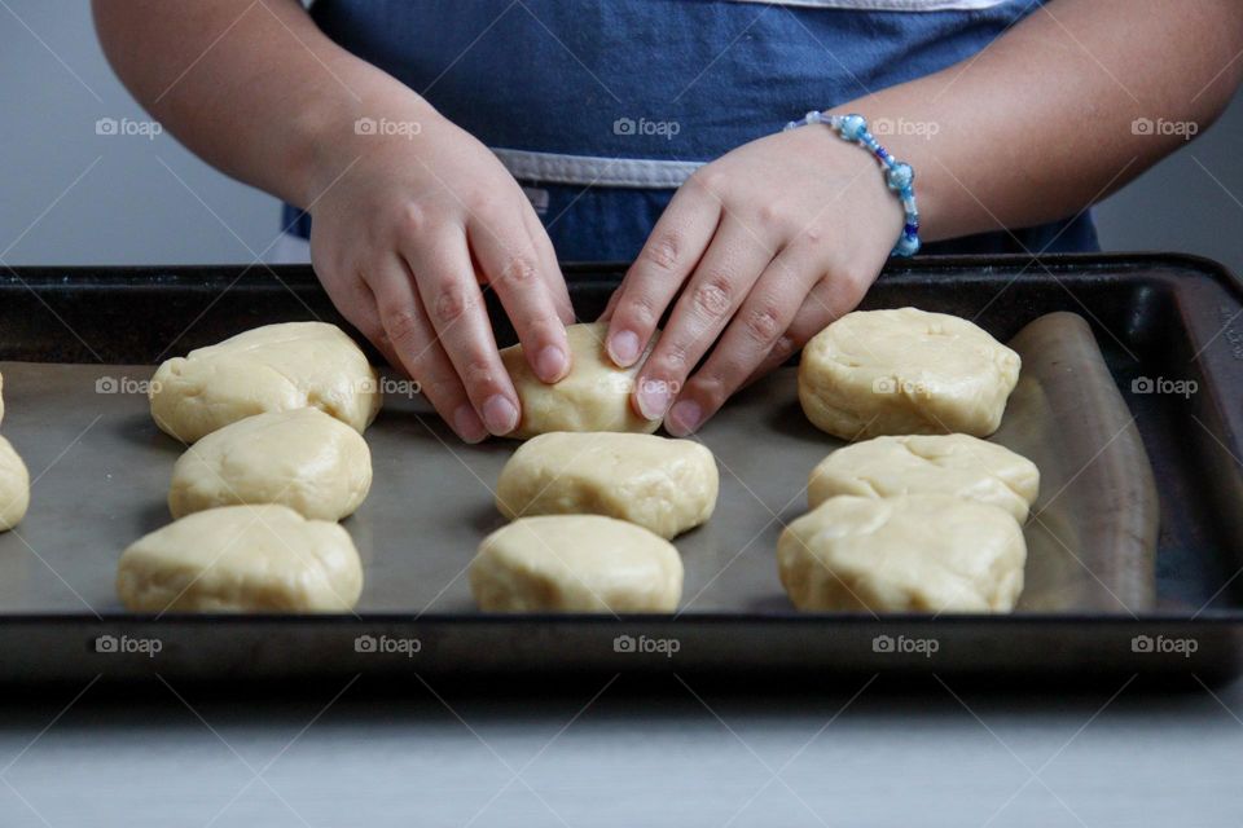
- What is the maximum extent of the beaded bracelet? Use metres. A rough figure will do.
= 0.06
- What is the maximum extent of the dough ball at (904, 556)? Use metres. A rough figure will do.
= 0.07
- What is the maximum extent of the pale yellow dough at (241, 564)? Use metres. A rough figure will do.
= 0.07
